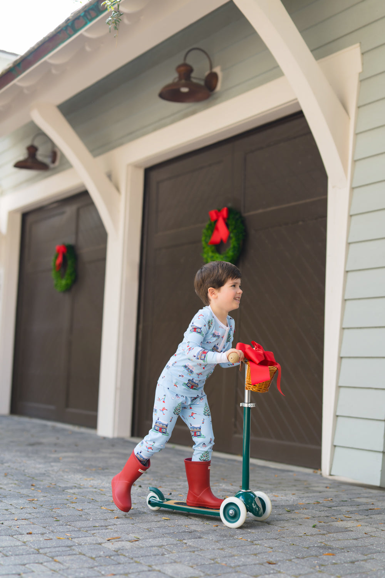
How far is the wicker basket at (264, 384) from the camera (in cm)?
292.8
